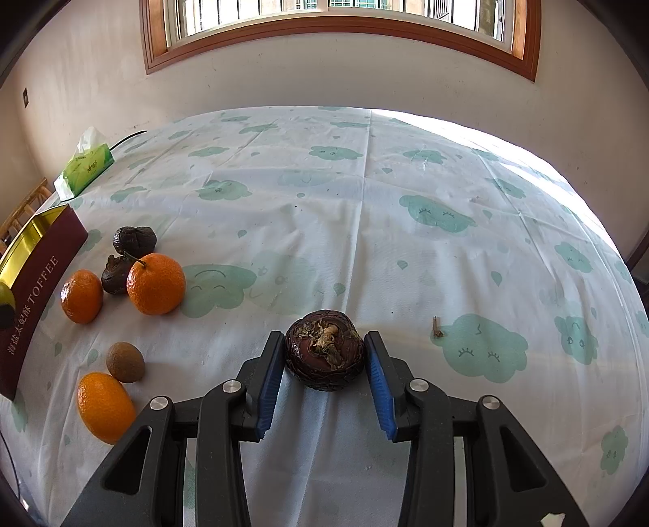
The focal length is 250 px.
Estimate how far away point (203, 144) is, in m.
0.33
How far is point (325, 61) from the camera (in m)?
0.59
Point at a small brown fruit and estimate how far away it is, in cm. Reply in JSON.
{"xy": [125, 361], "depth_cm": 9.7}
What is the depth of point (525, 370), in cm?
10.7
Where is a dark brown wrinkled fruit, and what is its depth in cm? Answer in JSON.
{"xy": [325, 352], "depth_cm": 10.1}
